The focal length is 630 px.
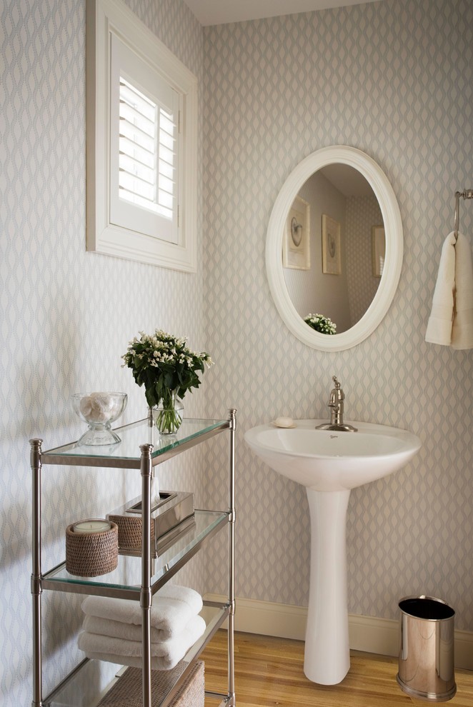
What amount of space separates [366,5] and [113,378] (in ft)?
5.92

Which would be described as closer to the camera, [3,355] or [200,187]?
[3,355]

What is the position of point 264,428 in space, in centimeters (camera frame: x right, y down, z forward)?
(11, 30, 250)

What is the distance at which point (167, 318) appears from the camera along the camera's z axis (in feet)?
7.83

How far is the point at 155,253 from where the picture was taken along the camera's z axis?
2227 millimetres

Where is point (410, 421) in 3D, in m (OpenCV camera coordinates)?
(0.69, 0.27, 2.51)

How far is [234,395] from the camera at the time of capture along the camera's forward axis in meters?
2.74

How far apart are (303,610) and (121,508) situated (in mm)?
1119

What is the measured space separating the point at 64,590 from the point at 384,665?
151 centimetres

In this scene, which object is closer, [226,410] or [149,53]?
[149,53]

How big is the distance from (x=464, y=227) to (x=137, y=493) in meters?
1.56

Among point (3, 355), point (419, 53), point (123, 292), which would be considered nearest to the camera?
point (3, 355)

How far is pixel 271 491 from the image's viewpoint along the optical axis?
2.71m

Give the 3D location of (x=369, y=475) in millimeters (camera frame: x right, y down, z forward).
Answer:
(433, 398, 2061)

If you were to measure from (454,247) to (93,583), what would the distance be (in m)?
1.68

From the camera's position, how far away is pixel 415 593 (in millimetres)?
2539

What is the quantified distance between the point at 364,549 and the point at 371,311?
0.97 m

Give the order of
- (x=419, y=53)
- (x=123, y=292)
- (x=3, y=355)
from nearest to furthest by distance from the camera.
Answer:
(x=3, y=355)
(x=123, y=292)
(x=419, y=53)

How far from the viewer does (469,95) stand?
7.90 feet

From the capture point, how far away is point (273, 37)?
2.64 metres

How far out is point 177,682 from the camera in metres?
1.69

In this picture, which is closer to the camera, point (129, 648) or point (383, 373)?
point (129, 648)

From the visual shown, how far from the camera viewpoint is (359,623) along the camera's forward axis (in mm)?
2580
